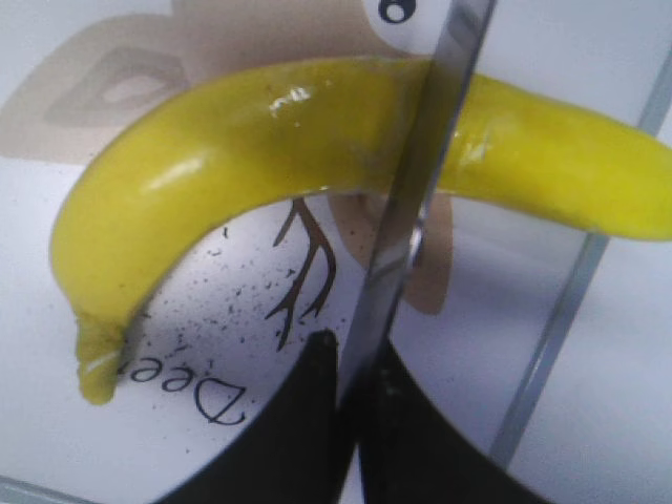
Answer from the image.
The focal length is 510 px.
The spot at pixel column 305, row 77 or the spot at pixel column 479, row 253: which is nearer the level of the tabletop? the spot at pixel column 479, row 253
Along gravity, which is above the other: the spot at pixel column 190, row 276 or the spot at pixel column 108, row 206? the spot at pixel column 108, row 206
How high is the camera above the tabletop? 15.6 cm
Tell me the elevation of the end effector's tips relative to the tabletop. 4.4 cm
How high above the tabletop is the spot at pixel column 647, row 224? 2.2 cm
